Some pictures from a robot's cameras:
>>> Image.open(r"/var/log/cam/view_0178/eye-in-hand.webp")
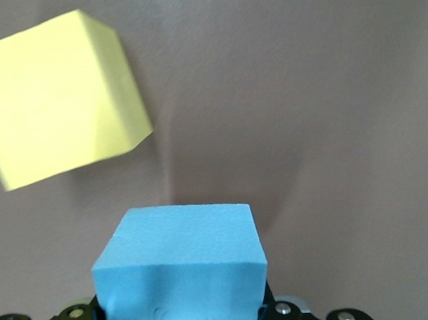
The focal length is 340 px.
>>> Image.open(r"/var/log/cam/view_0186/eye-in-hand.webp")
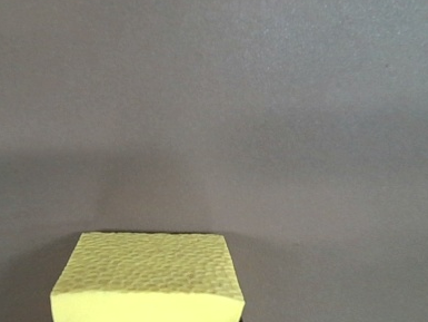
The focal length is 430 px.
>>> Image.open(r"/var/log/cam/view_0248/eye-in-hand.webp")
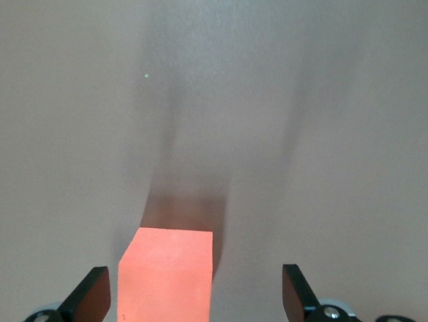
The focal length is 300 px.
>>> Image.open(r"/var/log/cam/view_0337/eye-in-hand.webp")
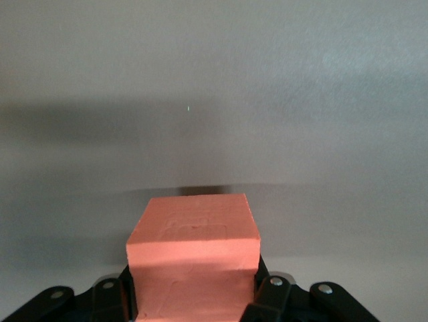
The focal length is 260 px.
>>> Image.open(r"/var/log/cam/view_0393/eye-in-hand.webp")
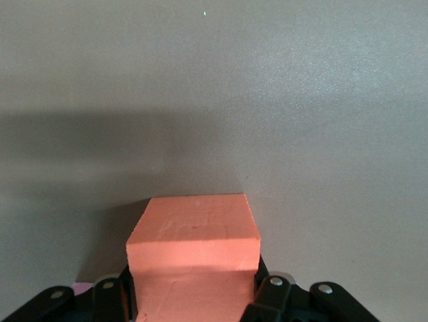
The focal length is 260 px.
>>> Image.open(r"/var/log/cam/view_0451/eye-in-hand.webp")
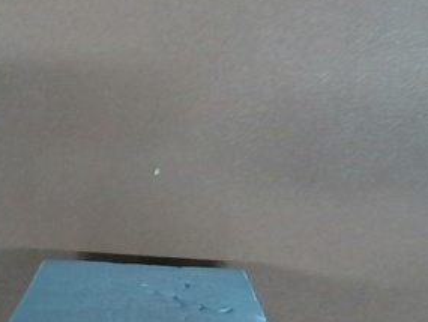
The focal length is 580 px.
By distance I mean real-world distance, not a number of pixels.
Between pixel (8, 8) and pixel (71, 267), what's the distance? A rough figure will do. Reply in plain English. A string stretched from pixel (8, 8) to pixel (71, 267) would measure 8 centimeters.
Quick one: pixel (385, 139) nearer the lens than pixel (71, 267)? No
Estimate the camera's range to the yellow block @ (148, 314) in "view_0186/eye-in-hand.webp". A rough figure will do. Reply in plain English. Relative to the camera, the yellow block @ (148, 314) in "view_0186/eye-in-hand.webp" sits at a depth of 12 centimeters.
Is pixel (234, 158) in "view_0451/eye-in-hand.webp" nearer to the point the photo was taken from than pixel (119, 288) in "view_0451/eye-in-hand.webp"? No
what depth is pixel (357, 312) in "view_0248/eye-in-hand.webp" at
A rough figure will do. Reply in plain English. Measured from the camera, pixel (357, 312) in "view_0248/eye-in-hand.webp" is 26 centimeters away.
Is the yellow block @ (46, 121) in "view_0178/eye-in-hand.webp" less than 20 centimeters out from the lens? Yes
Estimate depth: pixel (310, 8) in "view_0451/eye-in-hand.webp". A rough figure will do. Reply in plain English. Pixel (310, 8) in "view_0451/eye-in-hand.webp" is at a depth of 18 centimeters.
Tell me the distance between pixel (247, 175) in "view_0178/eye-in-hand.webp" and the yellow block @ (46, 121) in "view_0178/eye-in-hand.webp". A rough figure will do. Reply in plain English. Measured in 3D, the distance from pixel (247, 175) in "view_0178/eye-in-hand.webp" to the yellow block @ (46, 121) in "view_0178/eye-in-hand.webp" is 12 centimeters.
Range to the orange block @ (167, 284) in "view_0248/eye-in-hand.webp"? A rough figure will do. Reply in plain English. The camera is separated from the orange block @ (167, 284) in "view_0248/eye-in-hand.webp" by 19 centimeters.
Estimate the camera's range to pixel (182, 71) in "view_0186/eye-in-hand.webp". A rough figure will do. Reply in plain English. The distance between the lens and pixel (182, 71) in "view_0186/eye-in-hand.webp" is 18 centimeters.
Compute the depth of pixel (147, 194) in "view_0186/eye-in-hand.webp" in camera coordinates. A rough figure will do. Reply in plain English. The camera sees pixel (147, 194) in "view_0186/eye-in-hand.webp" at a depth of 19 centimeters.
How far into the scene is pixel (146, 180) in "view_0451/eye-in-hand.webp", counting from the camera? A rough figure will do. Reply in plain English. From the lens, pixel (146, 180) in "view_0451/eye-in-hand.webp" is about 19 centimeters away.
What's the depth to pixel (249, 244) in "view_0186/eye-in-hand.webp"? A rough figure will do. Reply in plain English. Looking through the camera, pixel (249, 244) in "view_0186/eye-in-hand.webp" is about 20 centimeters away.
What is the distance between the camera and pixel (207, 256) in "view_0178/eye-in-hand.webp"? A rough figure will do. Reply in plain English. In camera coordinates, pixel (207, 256) in "view_0178/eye-in-hand.webp" has a depth of 12 centimeters.
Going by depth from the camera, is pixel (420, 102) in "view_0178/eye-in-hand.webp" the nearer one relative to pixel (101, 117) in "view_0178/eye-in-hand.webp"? No
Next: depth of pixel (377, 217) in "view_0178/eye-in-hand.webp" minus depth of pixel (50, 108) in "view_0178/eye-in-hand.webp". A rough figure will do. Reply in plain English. The depth of pixel (377, 217) in "view_0178/eye-in-hand.webp" exceeds that of pixel (50, 108) in "view_0178/eye-in-hand.webp" by 8 centimeters.
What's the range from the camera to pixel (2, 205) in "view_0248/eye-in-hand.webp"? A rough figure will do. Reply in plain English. By my estimate, pixel (2, 205) in "view_0248/eye-in-hand.webp" is 24 centimeters from the camera.
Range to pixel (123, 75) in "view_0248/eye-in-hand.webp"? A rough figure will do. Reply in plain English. The estimated depth of pixel (123, 75) in "view_0248/eye-in-hand.webp" from the camera is 22 centimeters.
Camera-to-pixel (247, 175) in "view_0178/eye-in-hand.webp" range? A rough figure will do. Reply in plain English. Relative to the camera, pixel (247, 175) in "view_0178/eye-in-hand.webp" sits at a depth of 21 centimeters.
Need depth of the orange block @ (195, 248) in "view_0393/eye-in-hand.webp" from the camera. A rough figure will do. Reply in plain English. The orange block @ (195, 248) in "view_0393/eye-in-hand.webp" appears at a camera distance of 11 centimeters.
